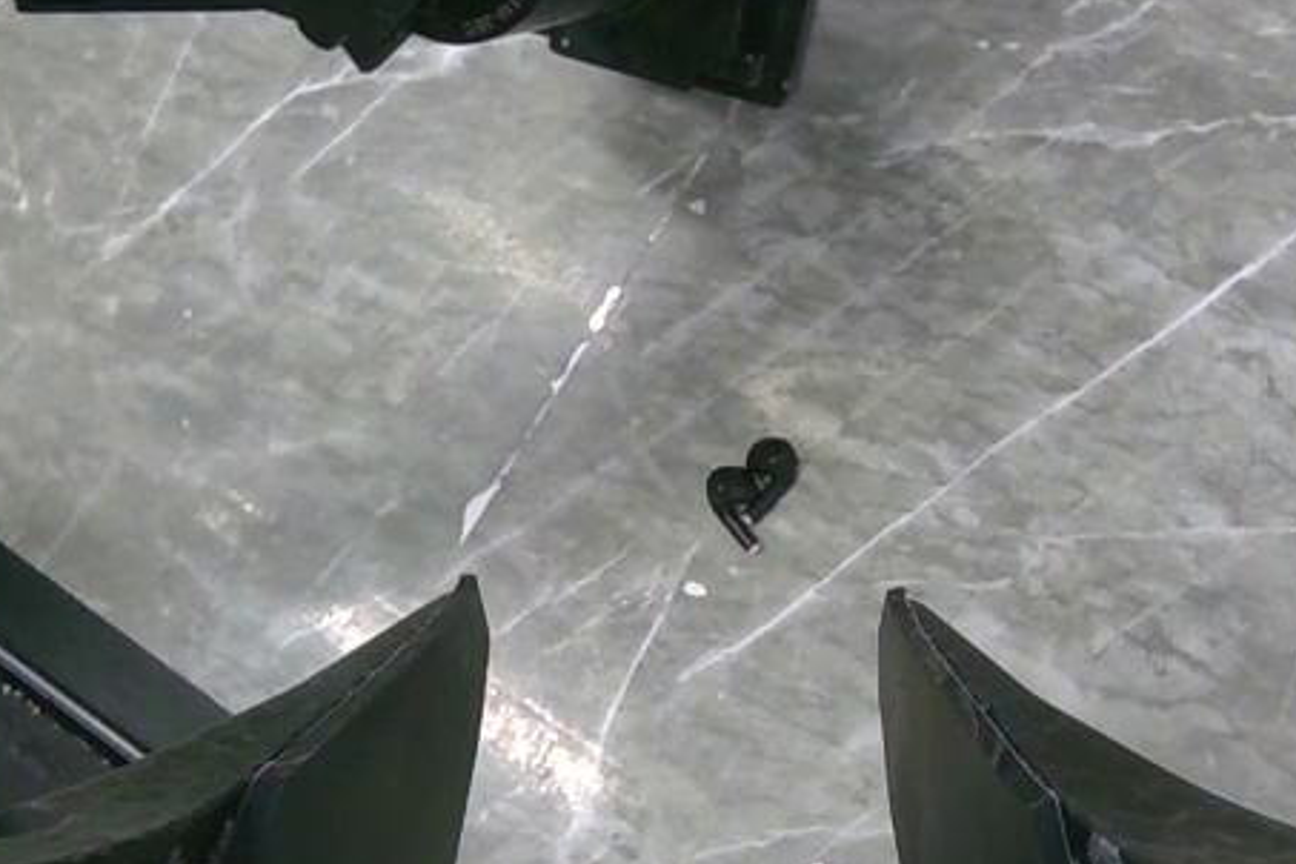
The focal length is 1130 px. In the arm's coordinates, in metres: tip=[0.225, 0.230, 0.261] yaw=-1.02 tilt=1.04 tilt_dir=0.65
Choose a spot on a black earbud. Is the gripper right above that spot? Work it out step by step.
Black earbud: at (742, 490)
Where the gripper would land: (828, 648)
Error right in the image ≈ -0.028 m
Error up in the image ≈ 0.055 m
Image right, in the arm's axes = (cos(yaw), sin(yaw)) = (cos(-1.02), sin(-1.02)) = (0.523, -0.852)
Image up, in the arm's axes = (-sin(yaw), cos(yaw)) = (0.852, 0.523)
Move = error right · image right + error up · image up = -0.028 · (0.523, -0.852) + 0.055 · (0.852, 0.523) = (0.032, 0.053) m
Goal = tip + move = (0.225, 0.230) + (0.032, 0.053) = (0.257, 0.283) m
Length of the move = √(0.032² + 0.053²) = 0.062 m
Lined up (within 0.02 m)? 0.062 ≥ 0.02, so no
